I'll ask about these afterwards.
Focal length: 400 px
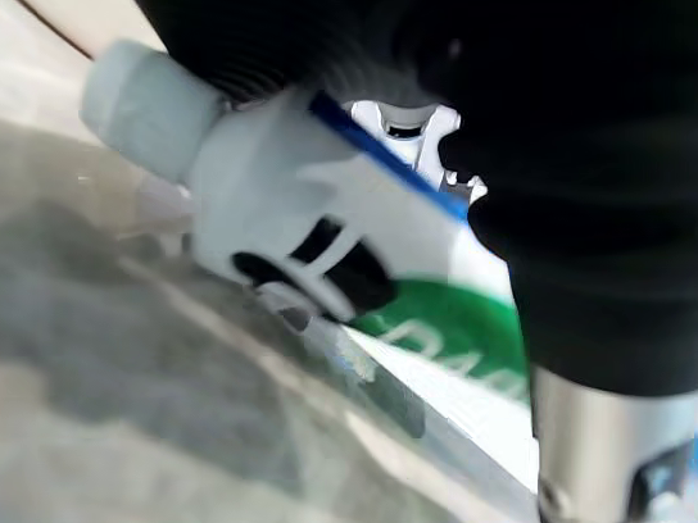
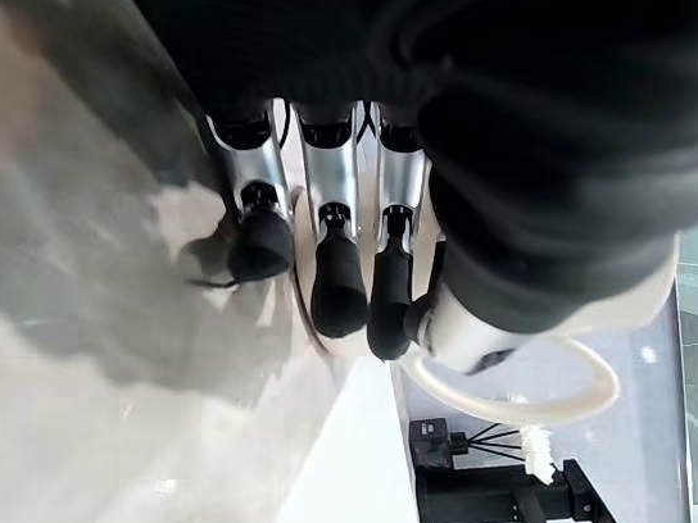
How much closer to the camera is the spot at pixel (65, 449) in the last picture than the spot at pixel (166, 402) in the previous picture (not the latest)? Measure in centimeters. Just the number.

2.7

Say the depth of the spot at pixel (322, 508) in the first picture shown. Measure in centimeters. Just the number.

10.0

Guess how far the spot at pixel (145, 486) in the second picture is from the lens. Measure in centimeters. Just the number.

8.2

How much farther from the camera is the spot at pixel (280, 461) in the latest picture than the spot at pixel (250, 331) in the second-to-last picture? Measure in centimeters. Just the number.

8.9

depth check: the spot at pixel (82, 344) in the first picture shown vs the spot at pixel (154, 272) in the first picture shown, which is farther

spot at pixel (154, 272) in the first picture shown

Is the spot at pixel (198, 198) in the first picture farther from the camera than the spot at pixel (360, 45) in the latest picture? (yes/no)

yes

